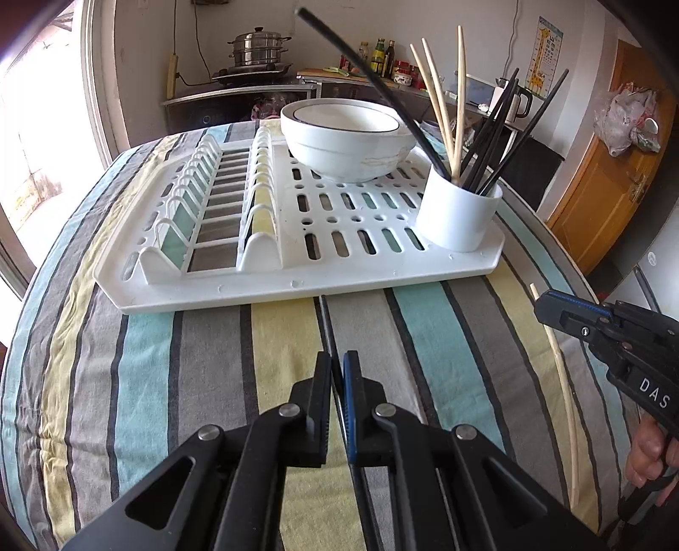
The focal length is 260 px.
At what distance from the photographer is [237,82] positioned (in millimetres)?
818

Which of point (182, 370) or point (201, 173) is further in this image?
point (201, 173)

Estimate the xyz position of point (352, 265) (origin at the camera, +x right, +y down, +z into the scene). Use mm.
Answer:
(12, -19, 192)

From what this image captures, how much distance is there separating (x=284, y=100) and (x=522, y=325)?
1230 mm

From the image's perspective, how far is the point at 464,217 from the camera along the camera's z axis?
0.19m

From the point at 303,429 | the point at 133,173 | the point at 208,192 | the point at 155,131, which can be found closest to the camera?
the point at 303,429

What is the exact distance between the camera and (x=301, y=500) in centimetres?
10.4

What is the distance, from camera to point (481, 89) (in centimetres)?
92.4

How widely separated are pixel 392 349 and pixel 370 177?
18.3cm

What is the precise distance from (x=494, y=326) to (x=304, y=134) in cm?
23.5

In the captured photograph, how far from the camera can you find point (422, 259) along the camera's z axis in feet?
0.67

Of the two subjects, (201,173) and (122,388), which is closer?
(122,388)

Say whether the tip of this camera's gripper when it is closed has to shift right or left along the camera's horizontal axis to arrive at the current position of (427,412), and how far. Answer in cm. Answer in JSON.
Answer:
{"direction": "right", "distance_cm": 5.6}

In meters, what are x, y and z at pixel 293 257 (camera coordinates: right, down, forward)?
(-0.032, -0.025, 0.194)

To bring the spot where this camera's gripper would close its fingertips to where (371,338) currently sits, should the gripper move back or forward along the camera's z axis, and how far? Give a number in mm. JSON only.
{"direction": "forward", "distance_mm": 38}

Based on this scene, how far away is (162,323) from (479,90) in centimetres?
163.2

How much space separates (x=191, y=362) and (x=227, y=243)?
0.10 m

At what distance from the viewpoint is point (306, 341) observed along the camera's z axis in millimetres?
162

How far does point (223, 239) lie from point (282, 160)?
0.16m

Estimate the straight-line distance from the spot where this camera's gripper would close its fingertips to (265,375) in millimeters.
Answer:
47

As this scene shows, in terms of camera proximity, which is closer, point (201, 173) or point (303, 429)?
point (303, 429)

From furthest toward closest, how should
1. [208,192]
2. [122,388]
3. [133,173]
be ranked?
[133,173] → [208,192] → [122,388]

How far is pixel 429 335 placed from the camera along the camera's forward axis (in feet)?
0.57

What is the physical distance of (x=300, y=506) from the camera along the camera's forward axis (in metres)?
0.10

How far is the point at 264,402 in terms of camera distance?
0.14m

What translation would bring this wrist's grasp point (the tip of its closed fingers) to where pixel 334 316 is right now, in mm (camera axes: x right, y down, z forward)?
(-1, -18, 45)

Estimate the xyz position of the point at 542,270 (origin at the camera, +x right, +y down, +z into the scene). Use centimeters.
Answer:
(24.5, -2.5, 23.8)
